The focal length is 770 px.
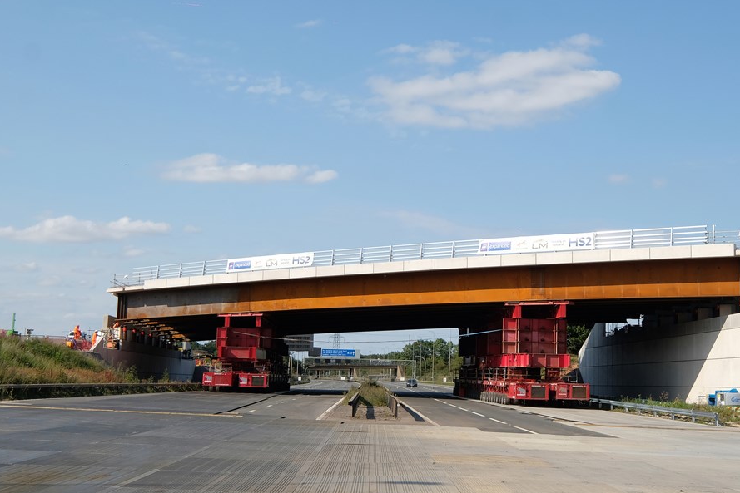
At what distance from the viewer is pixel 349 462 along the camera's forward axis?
16284 mm

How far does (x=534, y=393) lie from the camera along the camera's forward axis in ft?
155

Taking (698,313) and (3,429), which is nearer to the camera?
(3,429)

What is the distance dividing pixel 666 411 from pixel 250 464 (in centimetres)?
2975

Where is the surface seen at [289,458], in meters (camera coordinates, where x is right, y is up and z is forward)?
(-1.75, -4.60, 16.55)

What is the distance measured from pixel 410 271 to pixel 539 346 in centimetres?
960

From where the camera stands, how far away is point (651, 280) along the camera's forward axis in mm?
46131

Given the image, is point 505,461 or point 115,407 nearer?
point 505,461

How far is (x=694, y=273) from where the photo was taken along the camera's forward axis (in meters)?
45.0

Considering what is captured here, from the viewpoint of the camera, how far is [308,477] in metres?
13.8

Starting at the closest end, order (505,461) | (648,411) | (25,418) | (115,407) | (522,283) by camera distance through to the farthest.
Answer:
(505,461), (25,418), (115,407), (648,411), (522,283)

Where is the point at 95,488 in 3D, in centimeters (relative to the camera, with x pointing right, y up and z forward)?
(-415, -366, 1142)

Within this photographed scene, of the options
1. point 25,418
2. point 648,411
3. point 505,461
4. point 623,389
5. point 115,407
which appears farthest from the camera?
point 623,389

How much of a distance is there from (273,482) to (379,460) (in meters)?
4.46

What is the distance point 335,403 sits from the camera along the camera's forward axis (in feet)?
146

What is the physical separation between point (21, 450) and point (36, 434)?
326cm

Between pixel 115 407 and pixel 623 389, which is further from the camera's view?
pixel 623 389

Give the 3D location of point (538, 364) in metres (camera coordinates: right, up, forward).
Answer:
(10.59, -7.47, 48.88)

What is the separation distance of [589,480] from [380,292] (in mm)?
38403

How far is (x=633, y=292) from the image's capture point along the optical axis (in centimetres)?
4671

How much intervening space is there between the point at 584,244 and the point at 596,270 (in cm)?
179

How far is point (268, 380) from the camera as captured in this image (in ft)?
193

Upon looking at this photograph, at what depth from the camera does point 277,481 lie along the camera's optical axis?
13.1 m
